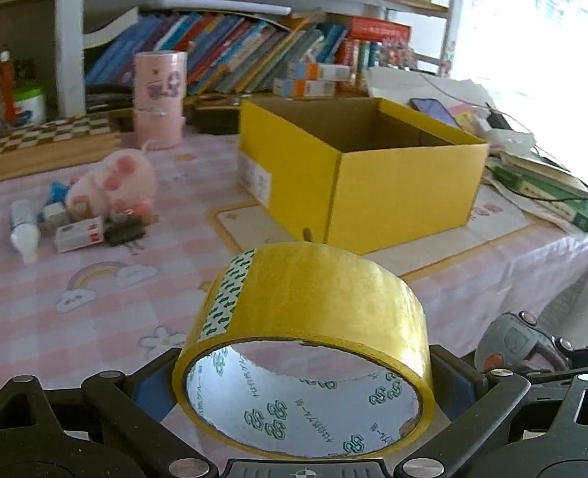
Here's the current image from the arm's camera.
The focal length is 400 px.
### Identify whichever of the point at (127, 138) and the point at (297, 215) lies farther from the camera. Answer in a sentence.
Checking the point at (127, 138) against the point at (297, 215), the farther from the camera turns out to be the point at (127, 138).

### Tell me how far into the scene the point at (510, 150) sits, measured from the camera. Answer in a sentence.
The picture puts the point at (510, 150) at a depth of 74.3 cm.

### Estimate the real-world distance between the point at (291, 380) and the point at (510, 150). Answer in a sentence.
The 3D distance between the point at (291, 380) and the point at (510, 150) comes to 78.5 cm.

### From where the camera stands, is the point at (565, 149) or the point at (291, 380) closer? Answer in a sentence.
The nearer to the camera, of the point at (565, 149) and the point at (291, 380), is the point at (291, 380).

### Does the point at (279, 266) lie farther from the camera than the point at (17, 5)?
no

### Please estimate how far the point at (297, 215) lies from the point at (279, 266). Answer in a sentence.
The distance of the point at (297, 215) from the point at (279, 266) is about 30.2 cm.

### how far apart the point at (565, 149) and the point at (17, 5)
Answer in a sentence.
The straight-line distance between the point at (565, 149) and the point at (17, 5) is 240.1 cm.

